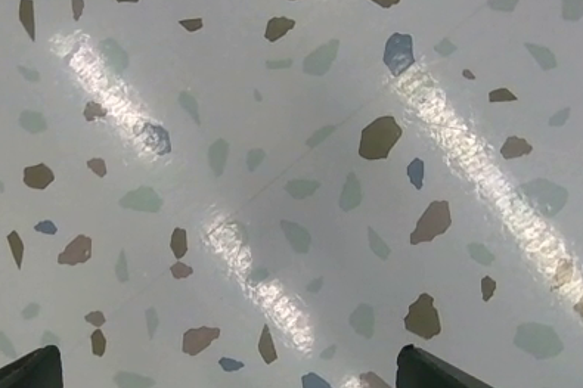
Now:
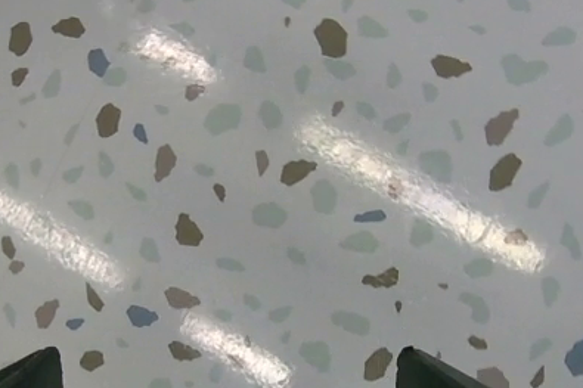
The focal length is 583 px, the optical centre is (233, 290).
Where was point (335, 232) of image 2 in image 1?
out of view
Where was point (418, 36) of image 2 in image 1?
out of view
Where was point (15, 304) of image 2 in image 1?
[163, 313]
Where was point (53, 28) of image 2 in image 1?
out of view
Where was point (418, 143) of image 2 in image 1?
out of view
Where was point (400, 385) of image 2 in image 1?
on the gripper
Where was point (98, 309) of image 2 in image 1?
[267, 360]
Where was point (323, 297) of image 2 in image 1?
out of view
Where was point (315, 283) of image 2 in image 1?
out of view
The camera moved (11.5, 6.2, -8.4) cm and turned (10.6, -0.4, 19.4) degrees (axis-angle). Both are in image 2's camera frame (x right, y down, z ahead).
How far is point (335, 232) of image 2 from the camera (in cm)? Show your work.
In image 1: out of view, so can't triangulate
Depth ≈ 31.3 cm
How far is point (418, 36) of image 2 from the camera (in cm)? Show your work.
In image 1: out of view, so can't triangulate
Depth ≈ 29.4 cm
